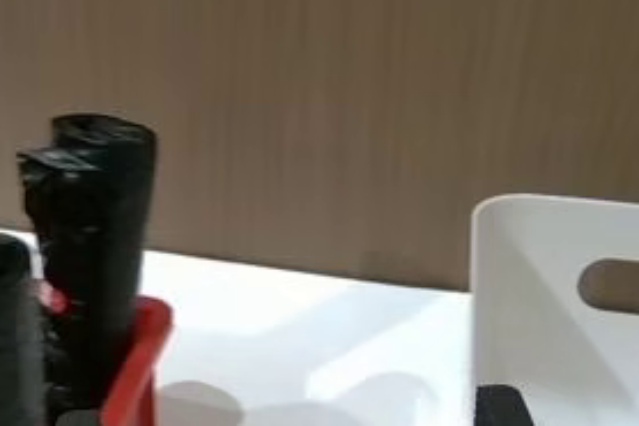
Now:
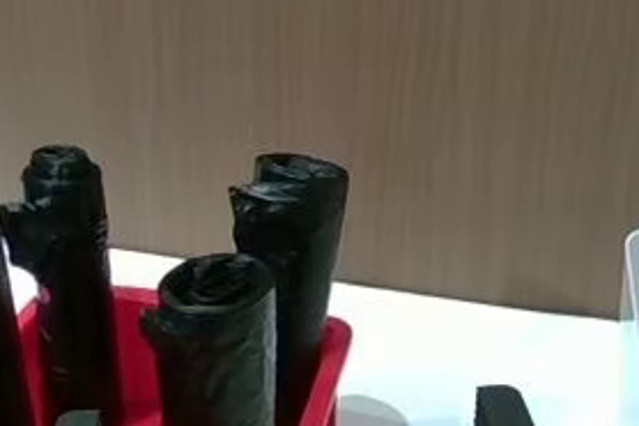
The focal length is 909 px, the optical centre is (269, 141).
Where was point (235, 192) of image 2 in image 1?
[24, 158]
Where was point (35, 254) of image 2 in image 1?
out of view
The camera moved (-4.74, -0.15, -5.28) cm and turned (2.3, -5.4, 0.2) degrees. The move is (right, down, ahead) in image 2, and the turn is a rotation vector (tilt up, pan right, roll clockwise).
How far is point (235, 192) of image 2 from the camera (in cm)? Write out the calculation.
In image 1: (24, 158)
Lens distortion: small
Without the rotation = (24, 158) rotated by (-2.3, 5.4, -0.2) degrees = (114, 195)
Parallax in x = 114 - 235 = -121 px
Pixels from centre = 114 - 269 = -155 px
Depth = (focal length * move right - pixels from centre * move ahead) / parallax = (909 * (-4.74) - (-155) * (-5.28)) / (-121) = (-4308.66 - 818.4) / (-121) = -5127.06 / (-121) = 42.4 cm
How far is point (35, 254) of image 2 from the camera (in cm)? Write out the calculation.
In image 1: out of view, so can't triangulate
Depth ~ 44.7 cm
